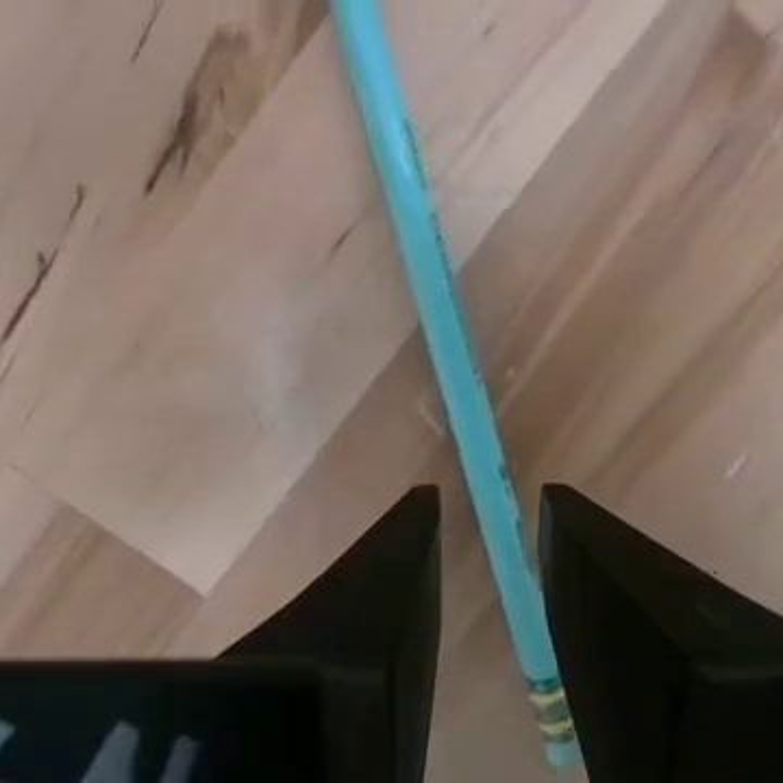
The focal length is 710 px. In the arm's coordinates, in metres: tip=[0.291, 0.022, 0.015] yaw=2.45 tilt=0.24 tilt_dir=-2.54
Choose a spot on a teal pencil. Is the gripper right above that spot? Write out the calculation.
Teal pencil: at (440, 373)
Where the gripper would land: (480, 479)
Offset right in the picture ≈ -0.007 m
Offset up in the picture ≈ 0.020 m
Picture right, in the arm's axes = (cos(yaw), sin(yaw)) = (cos(2.45), sin(2.45)) = (-0.770, 0.638)
Picture up, in the arm's axes = (-sin(yaw), cos(yaw)) = (-0.638, -0.770)
Move = offset right × picture right + offset up × picture up = -0.007 × (-0.770, 0.638) + 0.020 × (-0.638, -0.770) = (-0.007, -0.020) m
Goal = tip + move = (0.291, 0.022) + (-0.007, -0.020) = (0.284, 0.002) m
Distance to move = √((-0.007)² + (-0.020)²) = 0.021 m
Lined up (within 0.02 m)? 0.021 ≥ 0.02, so no
